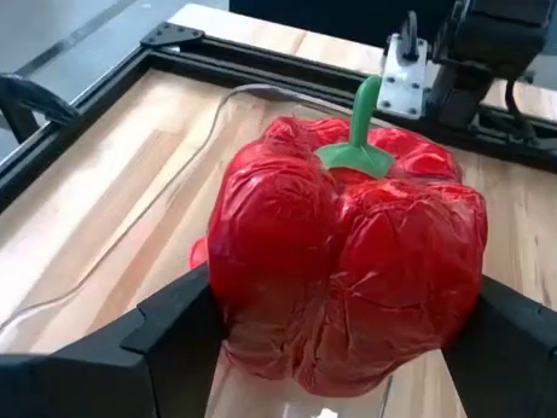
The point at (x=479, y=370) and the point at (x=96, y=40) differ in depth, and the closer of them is the point at (x=479, y=370).
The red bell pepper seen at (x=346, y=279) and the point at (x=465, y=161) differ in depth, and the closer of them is the red bell pepper seen at (x=346, y=279).
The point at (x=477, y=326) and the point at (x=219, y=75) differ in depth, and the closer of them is the point at (x=477, y=326).
